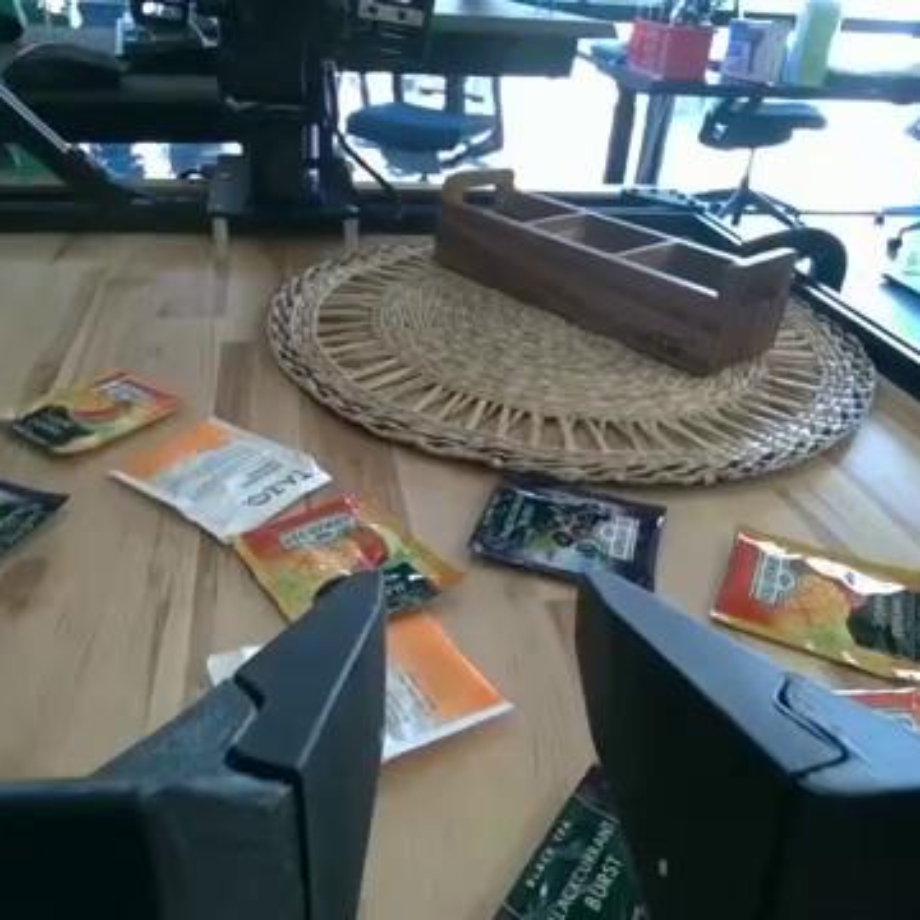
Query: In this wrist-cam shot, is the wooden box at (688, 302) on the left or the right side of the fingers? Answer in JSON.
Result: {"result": "right"}
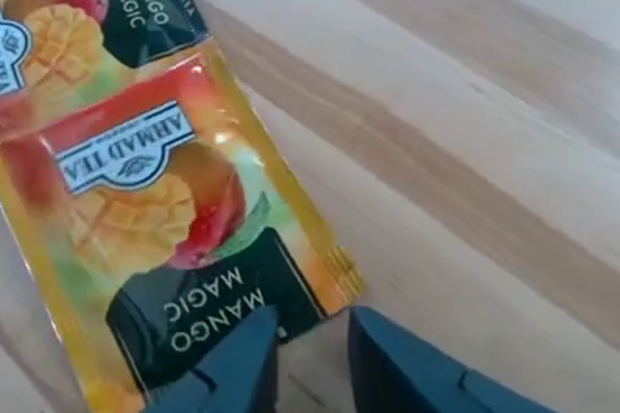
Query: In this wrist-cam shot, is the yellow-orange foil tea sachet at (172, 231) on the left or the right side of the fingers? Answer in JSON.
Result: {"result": "left"}
